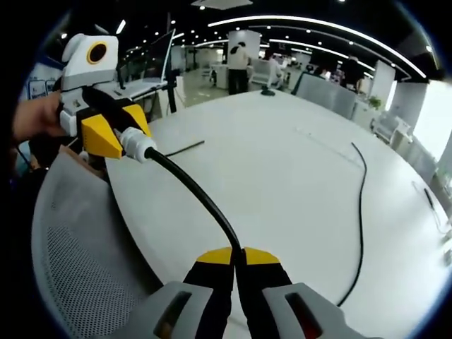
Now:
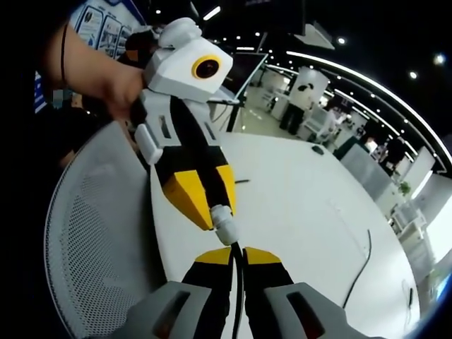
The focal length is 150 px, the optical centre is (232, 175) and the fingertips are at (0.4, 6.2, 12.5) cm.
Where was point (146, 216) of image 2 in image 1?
[117, 218]
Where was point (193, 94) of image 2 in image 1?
[97, 77]
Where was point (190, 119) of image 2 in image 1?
[98, 92]
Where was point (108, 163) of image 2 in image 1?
[69, 188]
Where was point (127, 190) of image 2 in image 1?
[93, 203]
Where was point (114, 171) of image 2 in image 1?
[77, 193]
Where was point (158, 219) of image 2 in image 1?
[128, 211]
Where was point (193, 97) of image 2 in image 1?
[98, 79]
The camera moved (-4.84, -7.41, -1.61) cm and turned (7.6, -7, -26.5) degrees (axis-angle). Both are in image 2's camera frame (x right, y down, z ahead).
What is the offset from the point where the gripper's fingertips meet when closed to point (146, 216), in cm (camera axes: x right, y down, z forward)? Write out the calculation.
Match in image 1: (117, 218)
Lens distortion: too large to triangulate
Depth: about 27.7 cm
Right of the camera: about -18.7 cm
Down from the camera: about 8.8 cm
Offset = (right, down, depth) - fingertips = (-18.7, 8.8, 27.7) - (0.4, 6.2, 12.5) = (-19.1, 2.6, 15.2) cm
Would the fingertips close on that exact spot? no
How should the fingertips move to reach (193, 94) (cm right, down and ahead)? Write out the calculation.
Match in image 1: (97, 77)
Lens distortion: too large to triangulate
Depth: about 13.1 cm
Right of the camera: about -3.9 cm
Down from the camera: about -8.2 cm
Offset = (right, down, depth) - fingertips = (-3.9, -8.2, 13.1) - (0.4, 6.2, 12.5) = (-4.3, -14.4, 0.6) cm
Would the fingertips close on that exact spot? no
